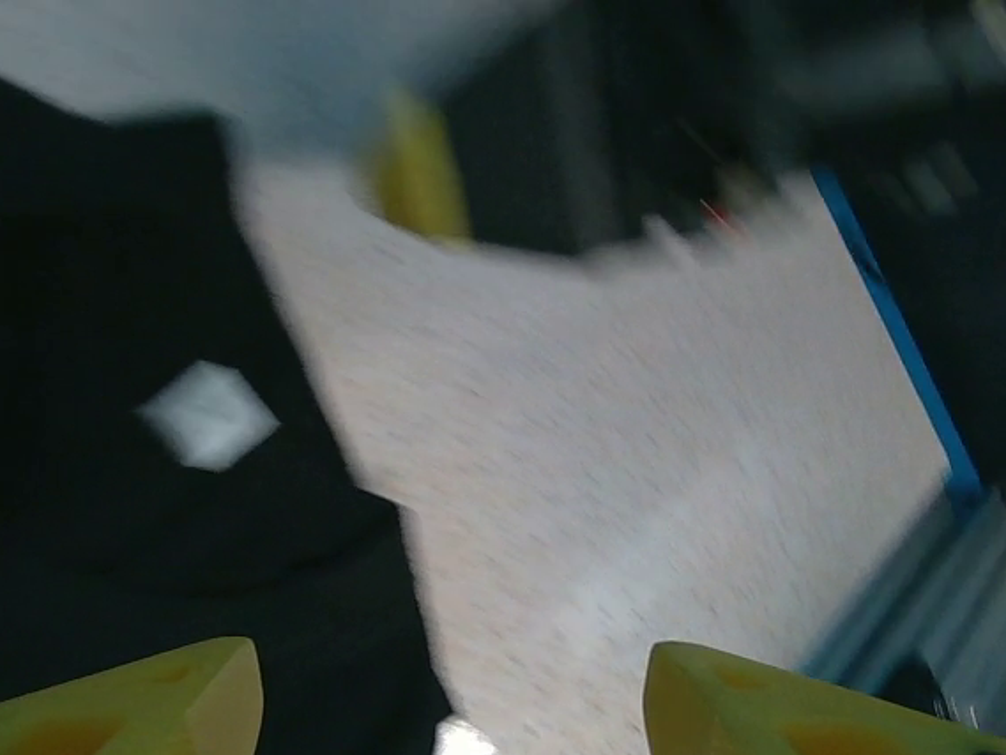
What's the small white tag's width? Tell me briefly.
Maybe 0.036 meters.

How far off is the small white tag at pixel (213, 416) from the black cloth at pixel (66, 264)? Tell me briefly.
It comes to 0.066 meters.

